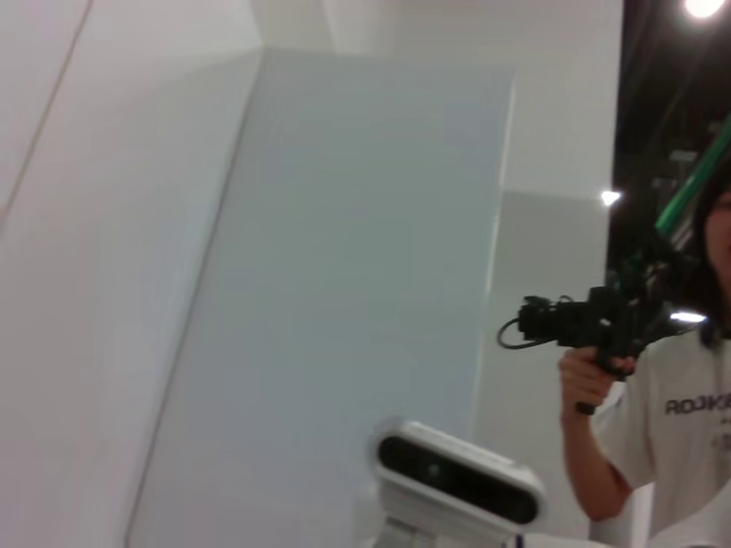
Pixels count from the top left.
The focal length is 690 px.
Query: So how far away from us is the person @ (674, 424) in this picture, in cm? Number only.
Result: 114
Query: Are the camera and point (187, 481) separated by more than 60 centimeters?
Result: Yep
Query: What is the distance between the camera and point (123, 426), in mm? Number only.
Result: 789
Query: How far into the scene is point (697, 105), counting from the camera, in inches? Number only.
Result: 159
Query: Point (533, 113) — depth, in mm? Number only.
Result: 2130
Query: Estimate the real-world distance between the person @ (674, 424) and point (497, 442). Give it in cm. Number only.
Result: 69
